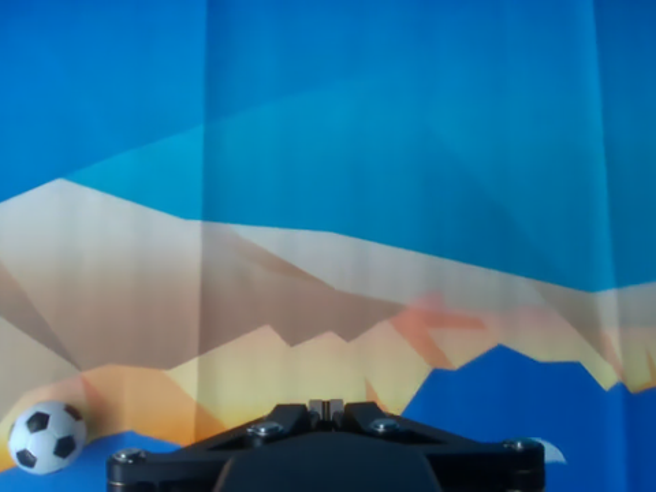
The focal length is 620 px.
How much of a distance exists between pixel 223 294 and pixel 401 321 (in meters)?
0.099

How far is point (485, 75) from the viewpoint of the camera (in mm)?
354

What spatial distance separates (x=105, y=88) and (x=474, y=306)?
0.241 meters

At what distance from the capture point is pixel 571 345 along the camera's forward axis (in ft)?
1.109

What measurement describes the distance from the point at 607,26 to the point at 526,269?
151 mm

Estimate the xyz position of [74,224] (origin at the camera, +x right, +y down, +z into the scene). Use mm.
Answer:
(-139, -12, 343)

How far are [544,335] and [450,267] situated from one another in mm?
63

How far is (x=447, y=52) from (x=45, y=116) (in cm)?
23.1

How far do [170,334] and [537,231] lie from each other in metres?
0.211

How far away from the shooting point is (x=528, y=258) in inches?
13.51

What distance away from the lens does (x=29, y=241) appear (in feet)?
1.122

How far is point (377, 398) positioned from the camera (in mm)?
334

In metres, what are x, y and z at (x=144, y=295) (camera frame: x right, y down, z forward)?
(-0.100, 0.027, 0.339)

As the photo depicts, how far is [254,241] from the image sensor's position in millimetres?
343

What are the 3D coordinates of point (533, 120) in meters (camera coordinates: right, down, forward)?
(0.118, -0.071, 0.351)

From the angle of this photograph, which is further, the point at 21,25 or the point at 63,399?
the point at 21,25

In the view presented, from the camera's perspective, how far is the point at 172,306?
33.9 cm

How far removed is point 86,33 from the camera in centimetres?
35.5

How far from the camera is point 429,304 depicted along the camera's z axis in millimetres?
340
